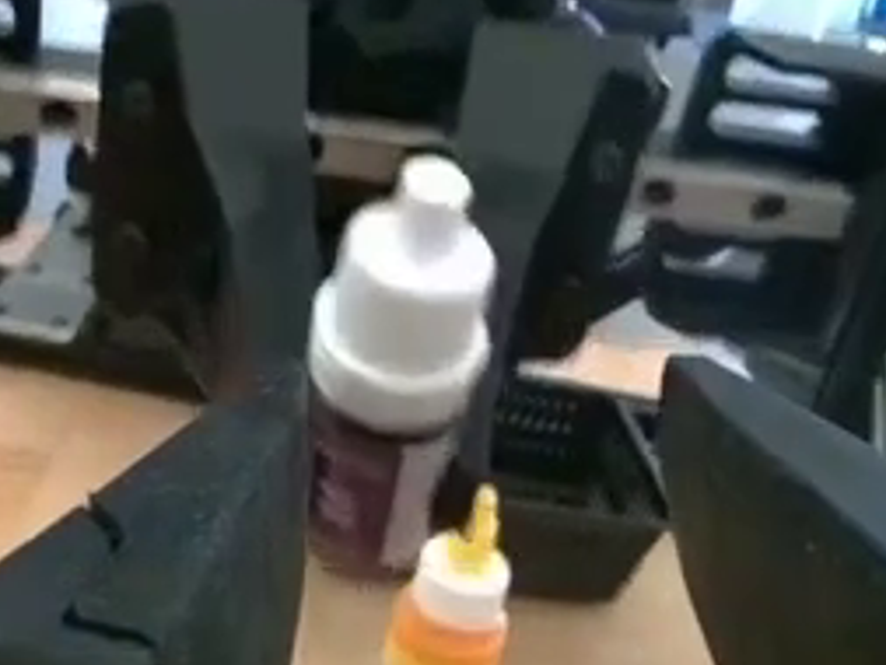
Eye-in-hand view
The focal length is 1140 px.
Moving the white cap seen at (400, 330) so it sits at the yellow bottle: farther from the camera, or closer to the camera?
farther
Estimate the width of the white cap seen at (400, 330): is it above 0.039 meters? Reply YES or NO.
NO
In image coordinates, must the yellow bottle move up or down to reach the white cap seen at (400, 330)?
up
